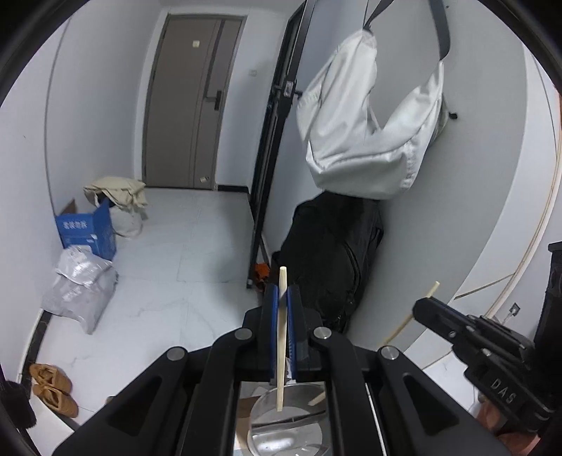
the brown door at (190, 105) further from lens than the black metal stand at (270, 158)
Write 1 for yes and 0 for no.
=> 1
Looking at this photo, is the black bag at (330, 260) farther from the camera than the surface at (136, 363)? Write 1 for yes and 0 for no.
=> 0
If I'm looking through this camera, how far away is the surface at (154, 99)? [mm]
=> The surface at (154, 99) sits about 1544mm away.
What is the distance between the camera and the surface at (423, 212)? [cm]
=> It's about 32.2cm away.
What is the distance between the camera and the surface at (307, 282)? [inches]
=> 17.4in, roughly.
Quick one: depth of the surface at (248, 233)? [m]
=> The depth is 1.638m.
